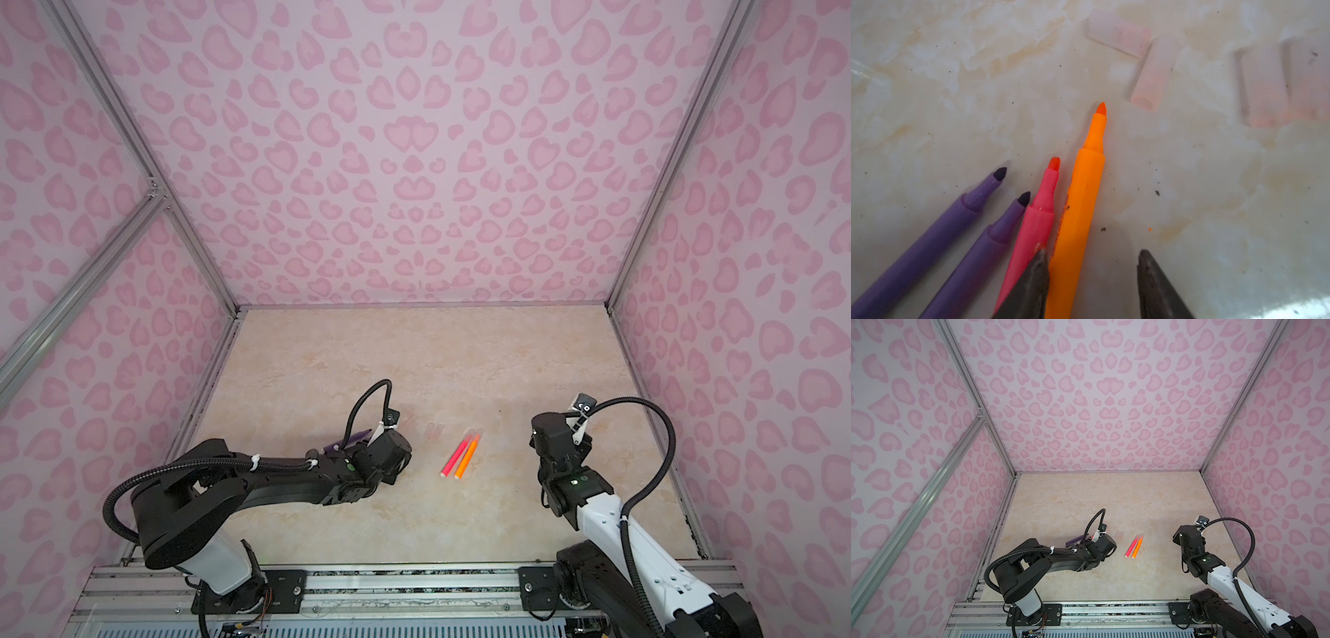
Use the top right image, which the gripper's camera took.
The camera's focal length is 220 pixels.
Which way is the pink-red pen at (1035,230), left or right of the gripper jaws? left
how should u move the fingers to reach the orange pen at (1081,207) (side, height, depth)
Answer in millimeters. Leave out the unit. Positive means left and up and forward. [4, 15, 16]
